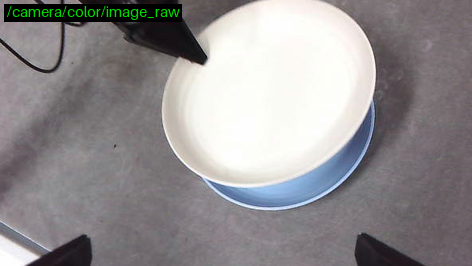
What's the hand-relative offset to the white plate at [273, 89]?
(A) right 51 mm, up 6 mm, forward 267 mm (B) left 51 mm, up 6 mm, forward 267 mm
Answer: (A) right 51 mm, up 6 mm, forward 267 mm
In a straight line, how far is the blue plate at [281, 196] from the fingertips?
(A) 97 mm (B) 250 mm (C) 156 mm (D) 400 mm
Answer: (B) 250 mm
